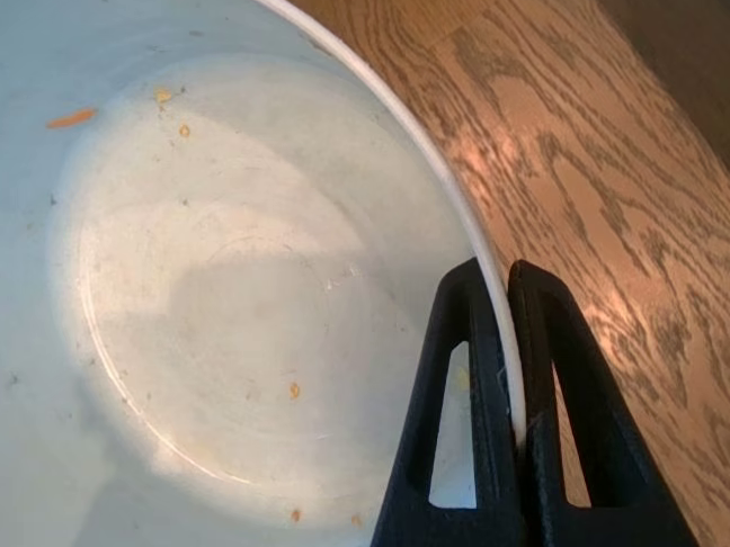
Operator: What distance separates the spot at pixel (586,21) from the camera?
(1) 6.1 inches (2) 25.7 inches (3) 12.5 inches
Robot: 2
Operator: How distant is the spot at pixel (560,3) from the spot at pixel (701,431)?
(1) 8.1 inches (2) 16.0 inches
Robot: 2
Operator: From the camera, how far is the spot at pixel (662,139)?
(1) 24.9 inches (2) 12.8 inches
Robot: 1
